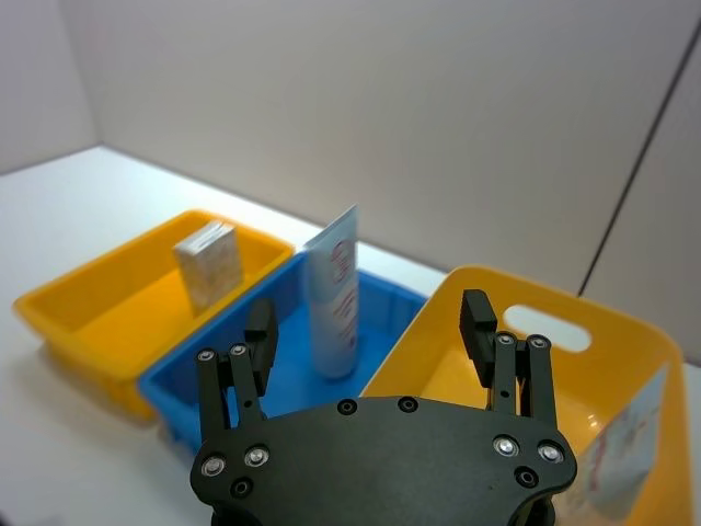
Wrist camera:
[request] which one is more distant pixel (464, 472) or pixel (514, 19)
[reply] Pixel (514, 19)
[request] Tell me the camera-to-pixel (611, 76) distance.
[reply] 36.5 cm
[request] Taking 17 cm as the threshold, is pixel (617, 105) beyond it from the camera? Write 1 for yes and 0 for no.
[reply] 1
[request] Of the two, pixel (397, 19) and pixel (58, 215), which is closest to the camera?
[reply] Pixel (397, 19)
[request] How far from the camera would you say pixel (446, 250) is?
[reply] 57.7 cm
